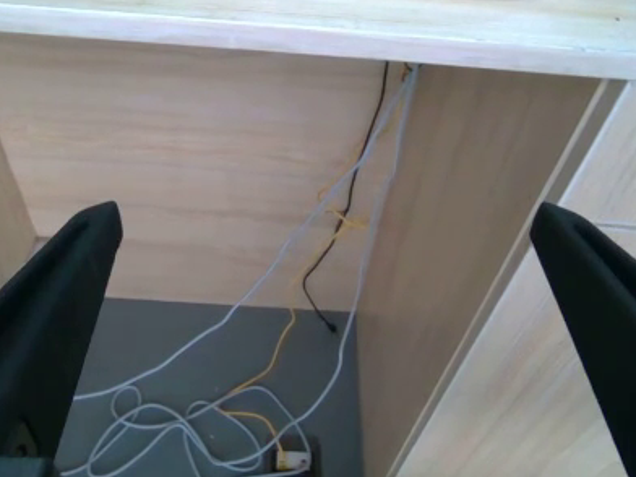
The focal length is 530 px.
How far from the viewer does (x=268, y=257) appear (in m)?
1.258

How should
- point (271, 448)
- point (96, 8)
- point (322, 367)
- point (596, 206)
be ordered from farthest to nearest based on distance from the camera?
1. point (322, 367)
2. point (271, 448)
3. point (596, 206)
4. point (96, 8)

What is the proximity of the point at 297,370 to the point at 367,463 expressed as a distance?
0.867 feet

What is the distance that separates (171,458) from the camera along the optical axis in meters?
1.130

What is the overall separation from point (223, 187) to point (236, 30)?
2.585 ft

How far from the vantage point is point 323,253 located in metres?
1.235

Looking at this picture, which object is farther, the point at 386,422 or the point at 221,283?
the point at 221,283

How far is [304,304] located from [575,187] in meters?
0.989

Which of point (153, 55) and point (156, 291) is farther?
point (156, 291)

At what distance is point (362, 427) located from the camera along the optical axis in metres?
1.198

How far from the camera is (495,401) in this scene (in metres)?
0.689

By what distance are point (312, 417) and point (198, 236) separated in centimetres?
47.3

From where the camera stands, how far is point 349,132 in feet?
3.298

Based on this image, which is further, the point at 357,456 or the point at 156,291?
the point at 156,291

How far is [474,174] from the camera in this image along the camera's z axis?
62.4cm

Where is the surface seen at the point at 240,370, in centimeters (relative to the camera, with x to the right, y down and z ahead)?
(-17.6, 30.6, 126.6)

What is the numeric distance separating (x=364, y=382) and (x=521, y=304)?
2.348ft

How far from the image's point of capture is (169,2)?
1.140 ft

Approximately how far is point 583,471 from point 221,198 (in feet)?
2.590

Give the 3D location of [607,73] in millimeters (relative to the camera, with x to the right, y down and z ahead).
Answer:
(188, -107, 364)

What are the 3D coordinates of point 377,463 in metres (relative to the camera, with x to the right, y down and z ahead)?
(0.111, 0.416, 1.023)

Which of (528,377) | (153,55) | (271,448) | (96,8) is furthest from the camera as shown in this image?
(271,448)

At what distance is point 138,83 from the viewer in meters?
0.939
